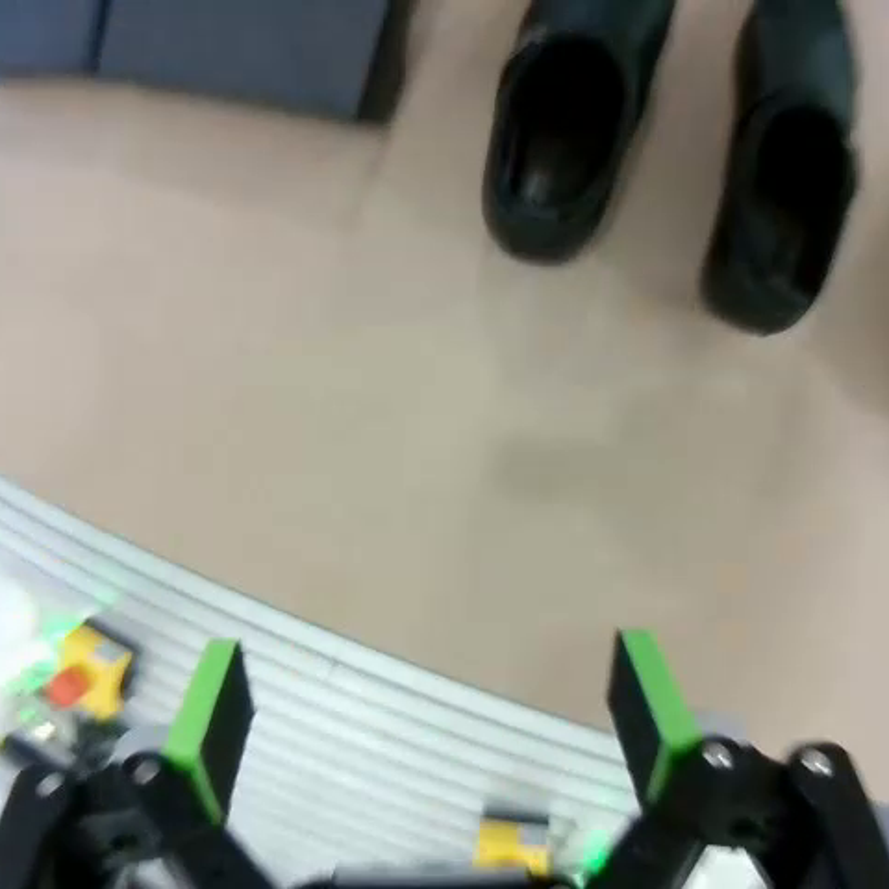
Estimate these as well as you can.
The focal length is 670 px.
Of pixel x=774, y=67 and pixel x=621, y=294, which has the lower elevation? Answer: Pixel x=621, y=294.
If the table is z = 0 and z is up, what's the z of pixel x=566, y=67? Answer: 77 millimetres.
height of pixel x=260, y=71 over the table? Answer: 64 millimetres.
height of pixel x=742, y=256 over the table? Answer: 82 millimetres.
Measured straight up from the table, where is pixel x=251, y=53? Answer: 67 millimetres.
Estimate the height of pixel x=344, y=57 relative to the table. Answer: 68 millimetres.
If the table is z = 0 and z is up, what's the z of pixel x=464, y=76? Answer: 0 millimetres.
